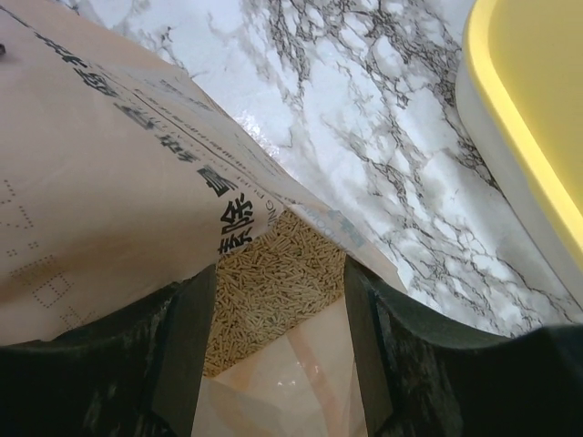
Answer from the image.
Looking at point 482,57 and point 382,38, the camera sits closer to point 482,57.
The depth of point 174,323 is 9.6 centimeters.
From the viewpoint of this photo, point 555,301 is 28.8 centimeters away.
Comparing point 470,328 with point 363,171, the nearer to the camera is point 470,328.
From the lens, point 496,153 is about 25.7 centimeters away.
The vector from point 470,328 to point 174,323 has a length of 7.4 centimeters.
